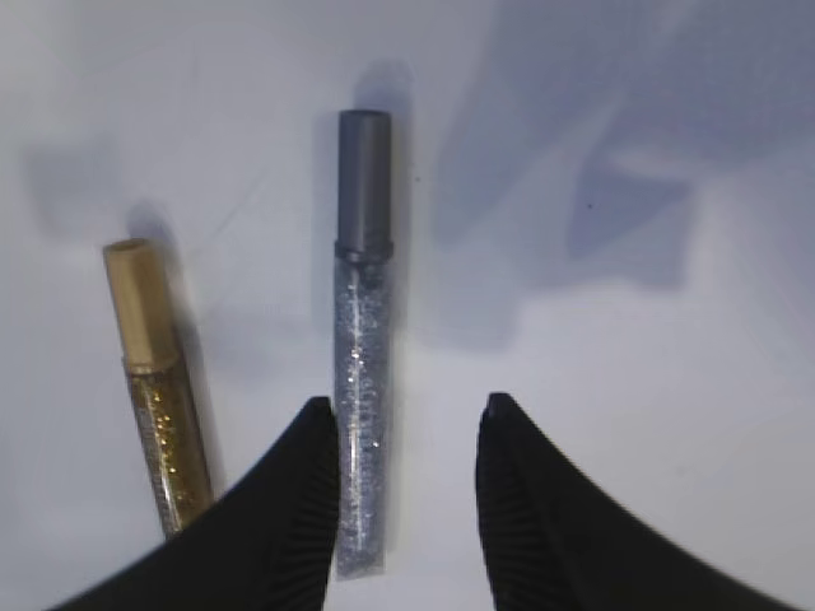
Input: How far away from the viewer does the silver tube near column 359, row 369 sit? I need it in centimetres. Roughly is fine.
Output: around 16 cm
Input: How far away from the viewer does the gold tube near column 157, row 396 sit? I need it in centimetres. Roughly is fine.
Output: around 16 cm
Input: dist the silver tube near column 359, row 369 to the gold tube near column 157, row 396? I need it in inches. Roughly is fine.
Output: around 2 in
